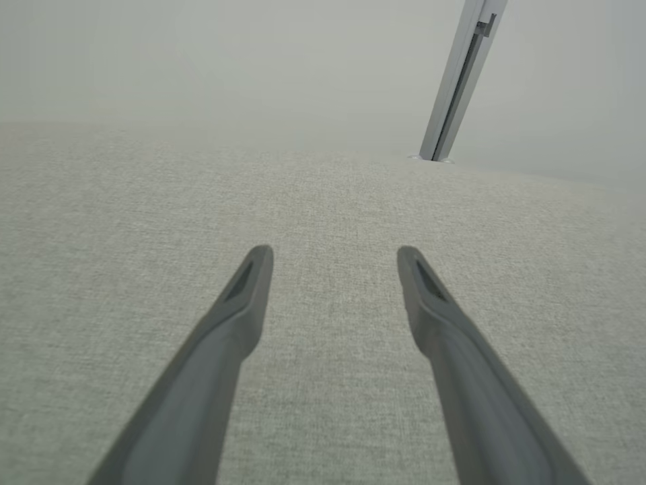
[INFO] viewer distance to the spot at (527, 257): 9.1 inches
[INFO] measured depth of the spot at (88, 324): 6.8 inches
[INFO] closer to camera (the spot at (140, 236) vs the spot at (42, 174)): The spot at (140, 236)
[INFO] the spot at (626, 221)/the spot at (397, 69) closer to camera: The spot at (626, 221)
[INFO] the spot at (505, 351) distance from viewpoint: 6.9 inches
